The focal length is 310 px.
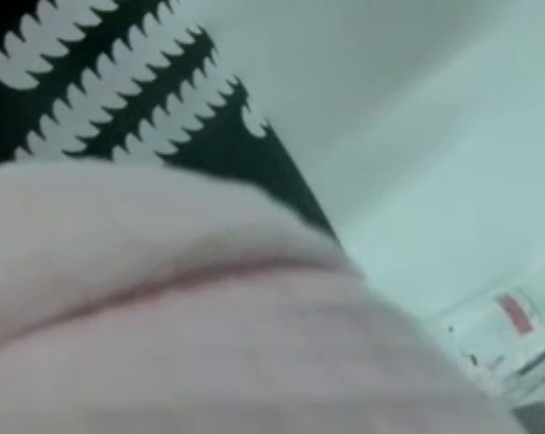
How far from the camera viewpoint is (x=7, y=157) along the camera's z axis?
247mm

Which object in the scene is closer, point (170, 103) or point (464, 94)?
point (170, 103)

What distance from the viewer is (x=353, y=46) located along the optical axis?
411mm

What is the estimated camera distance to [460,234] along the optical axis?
765 millimetres

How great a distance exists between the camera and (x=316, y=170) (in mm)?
519

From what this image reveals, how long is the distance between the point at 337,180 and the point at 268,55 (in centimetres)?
23.5

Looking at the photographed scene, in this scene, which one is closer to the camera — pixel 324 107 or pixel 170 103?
pixel 170 103

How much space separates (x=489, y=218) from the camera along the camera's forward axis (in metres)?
0.76

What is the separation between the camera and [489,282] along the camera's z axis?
3.370 ft

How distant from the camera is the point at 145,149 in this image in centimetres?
31.9

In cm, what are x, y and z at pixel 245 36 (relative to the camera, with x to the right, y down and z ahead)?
(-2.9, -21.1, 36.6)

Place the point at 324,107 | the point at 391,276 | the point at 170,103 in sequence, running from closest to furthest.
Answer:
the point at 170,103 → the point at 324,107 → the point at 391,276

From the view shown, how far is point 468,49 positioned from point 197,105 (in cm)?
42.0

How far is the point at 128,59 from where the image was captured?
273 mm

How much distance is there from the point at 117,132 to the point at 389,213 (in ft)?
1.70

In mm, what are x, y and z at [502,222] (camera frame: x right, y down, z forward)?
(627, -18, 788)

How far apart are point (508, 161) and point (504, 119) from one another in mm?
126

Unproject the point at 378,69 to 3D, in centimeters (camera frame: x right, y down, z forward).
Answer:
(14.6, -21.0, 44.2)

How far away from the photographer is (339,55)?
413 millimetres

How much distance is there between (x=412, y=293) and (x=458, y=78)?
2.050 ft

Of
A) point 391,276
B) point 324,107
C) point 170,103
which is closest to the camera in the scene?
point 170,103

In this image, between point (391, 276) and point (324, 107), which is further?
point (391, 276)

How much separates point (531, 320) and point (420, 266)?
1.973 ft
